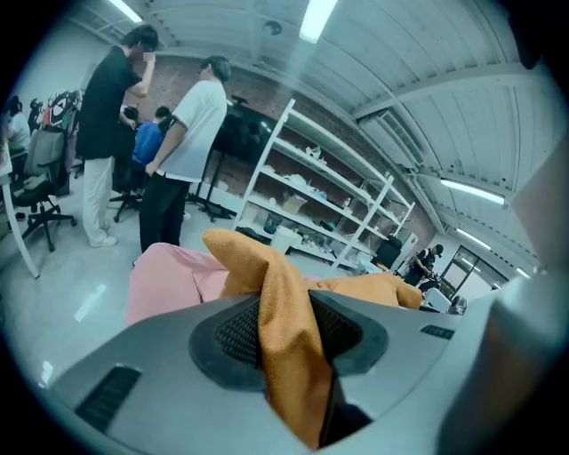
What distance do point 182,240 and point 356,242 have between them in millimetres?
2936

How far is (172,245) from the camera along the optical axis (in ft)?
0.624

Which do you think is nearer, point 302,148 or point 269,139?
point 269,139

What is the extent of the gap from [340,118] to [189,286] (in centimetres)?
290.1

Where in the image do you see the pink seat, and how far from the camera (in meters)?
(165, 280), 0.162 meters

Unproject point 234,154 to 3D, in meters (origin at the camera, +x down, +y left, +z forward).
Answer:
(-0.986, 0.710, 1.654)

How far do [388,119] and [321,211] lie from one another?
1.945 metres

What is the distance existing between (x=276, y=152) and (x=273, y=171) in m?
0.403

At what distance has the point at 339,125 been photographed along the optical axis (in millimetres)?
2003

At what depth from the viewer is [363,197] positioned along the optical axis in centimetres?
222.9

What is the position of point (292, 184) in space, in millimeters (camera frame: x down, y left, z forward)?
(-560, -94, 1766)

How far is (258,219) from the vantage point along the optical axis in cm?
212.0

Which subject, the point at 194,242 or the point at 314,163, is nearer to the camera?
the point at 194,242

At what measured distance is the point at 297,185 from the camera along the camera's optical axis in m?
1.800

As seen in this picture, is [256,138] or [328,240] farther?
[328,240]

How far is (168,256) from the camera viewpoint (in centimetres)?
18.0

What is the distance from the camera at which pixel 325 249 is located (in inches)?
99.35

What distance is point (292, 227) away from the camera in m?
2.546

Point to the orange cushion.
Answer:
(290, 333)
